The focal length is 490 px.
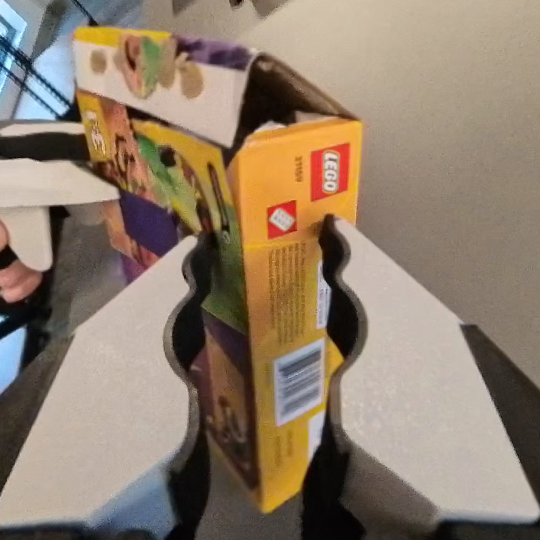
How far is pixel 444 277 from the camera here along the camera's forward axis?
24.5 centimetres

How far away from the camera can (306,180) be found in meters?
0.136

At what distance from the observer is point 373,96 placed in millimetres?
343

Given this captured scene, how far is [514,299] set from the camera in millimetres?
222

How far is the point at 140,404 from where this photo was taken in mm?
78

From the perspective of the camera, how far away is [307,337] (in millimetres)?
163

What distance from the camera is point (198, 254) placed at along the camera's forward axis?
0.122 m

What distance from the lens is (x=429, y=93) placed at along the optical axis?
315mm

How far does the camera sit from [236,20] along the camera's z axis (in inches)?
24.65
